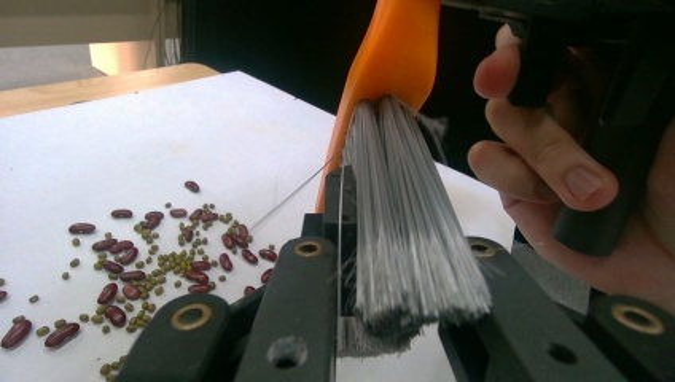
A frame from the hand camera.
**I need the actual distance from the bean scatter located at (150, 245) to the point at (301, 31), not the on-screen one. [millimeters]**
891

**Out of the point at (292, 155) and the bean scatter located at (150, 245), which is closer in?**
bean scatter located at (150, 245)

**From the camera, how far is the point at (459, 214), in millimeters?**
408

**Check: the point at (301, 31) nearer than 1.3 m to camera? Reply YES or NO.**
YES

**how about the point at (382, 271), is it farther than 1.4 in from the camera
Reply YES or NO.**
YES

